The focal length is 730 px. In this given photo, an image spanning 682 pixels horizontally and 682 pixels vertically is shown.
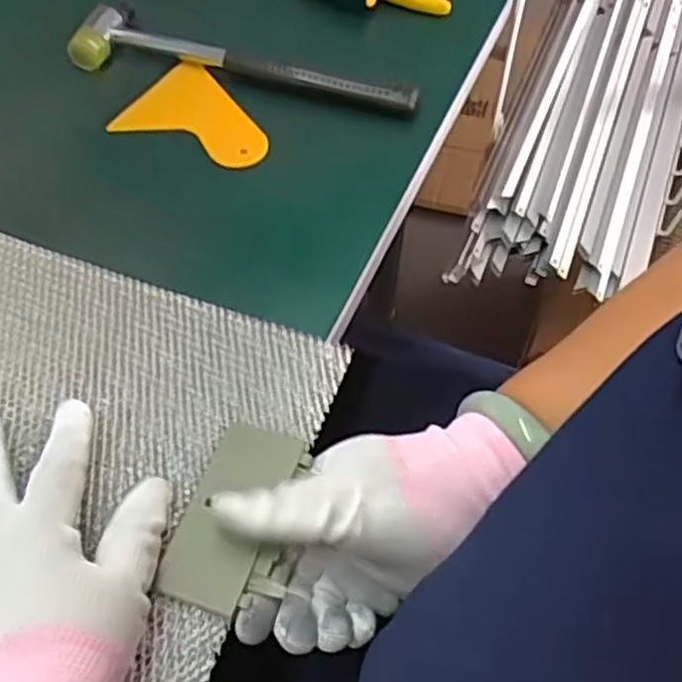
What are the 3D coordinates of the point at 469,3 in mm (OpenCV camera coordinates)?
(103, -271, 585)

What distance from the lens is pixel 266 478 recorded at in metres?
0.339

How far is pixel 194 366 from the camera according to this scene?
1.251ft

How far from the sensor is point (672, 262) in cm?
33.6

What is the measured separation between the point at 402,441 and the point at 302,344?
81 mm

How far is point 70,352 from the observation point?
1.252 ft

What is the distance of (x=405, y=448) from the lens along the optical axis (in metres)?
0.326

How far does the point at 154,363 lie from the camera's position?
0.381 meters

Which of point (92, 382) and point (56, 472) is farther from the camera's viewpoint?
point (92, 382)

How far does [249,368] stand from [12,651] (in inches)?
6.75

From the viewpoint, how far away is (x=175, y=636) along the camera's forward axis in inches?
12.05

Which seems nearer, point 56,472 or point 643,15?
point 56,472

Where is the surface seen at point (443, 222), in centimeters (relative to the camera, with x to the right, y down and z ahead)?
(19.5, -22.5, 139.1)

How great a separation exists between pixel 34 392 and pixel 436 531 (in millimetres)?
213

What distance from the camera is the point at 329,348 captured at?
1.236ft

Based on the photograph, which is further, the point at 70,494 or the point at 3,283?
the point at 3,283

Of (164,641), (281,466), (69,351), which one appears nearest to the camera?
(164,641)

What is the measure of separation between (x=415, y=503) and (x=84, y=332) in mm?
202

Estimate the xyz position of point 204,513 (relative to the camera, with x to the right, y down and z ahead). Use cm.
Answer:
(-6.2, 7.8, 33.1)

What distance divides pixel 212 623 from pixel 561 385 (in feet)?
0.597

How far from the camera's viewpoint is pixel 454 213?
1394mm

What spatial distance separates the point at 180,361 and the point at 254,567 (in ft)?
0.395

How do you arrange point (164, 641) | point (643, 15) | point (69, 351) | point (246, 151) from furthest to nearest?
point (643, 15) > point (246, 151) > point (69, 351) > point (164, 641)
